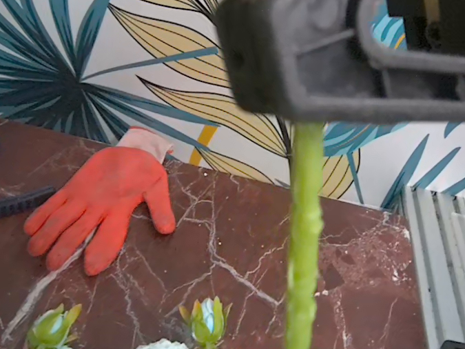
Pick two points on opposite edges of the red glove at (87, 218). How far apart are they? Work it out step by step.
Physical size ~ 16.0 cm
Endpoints: (29, 251), (166, 174)
Apparent size = sqrt((166 - 29)**2 + (251 - 174)**2) = 157 px
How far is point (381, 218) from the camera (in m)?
0.605
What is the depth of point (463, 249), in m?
0.590
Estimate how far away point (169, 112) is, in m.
0.628
